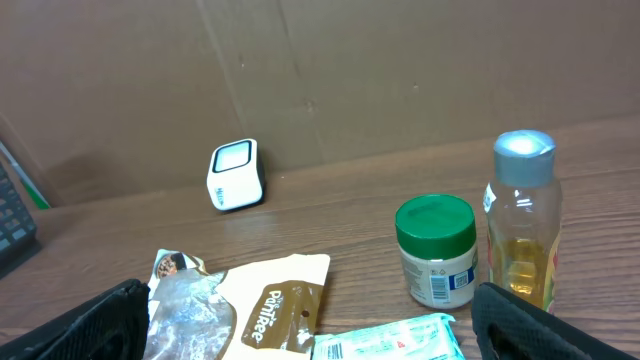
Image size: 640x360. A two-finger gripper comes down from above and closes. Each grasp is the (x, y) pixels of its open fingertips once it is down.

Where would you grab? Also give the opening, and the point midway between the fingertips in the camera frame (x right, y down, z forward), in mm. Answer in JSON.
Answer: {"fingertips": [[469, 181], [586, 185]], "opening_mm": 62, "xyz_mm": [128, 3, 201]}

